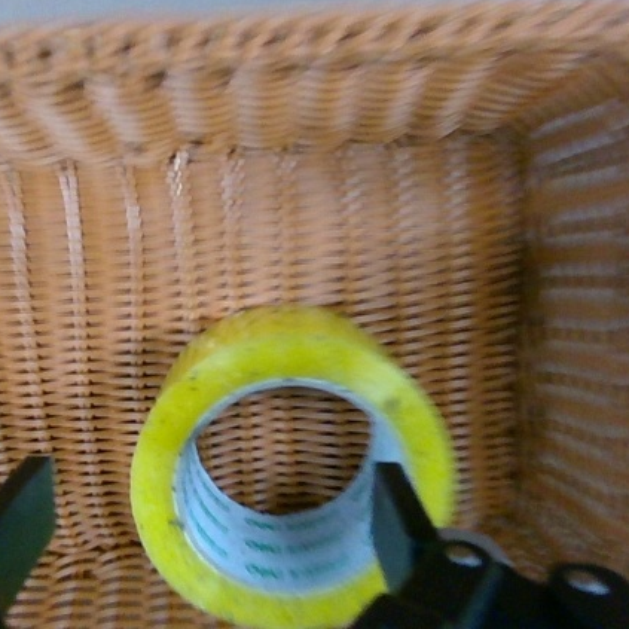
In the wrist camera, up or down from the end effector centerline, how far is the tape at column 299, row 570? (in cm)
Down: 5.6 centimeters
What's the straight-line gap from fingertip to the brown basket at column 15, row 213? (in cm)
14.1 centimeters
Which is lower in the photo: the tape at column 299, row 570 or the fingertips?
The tape at column 299, row 570
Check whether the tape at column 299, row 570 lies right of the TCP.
Yes
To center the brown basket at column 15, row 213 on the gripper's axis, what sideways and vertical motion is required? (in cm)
Left: 8.5 centimeters; up: 8.2 centimeters
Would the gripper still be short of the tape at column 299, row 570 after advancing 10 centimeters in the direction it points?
No
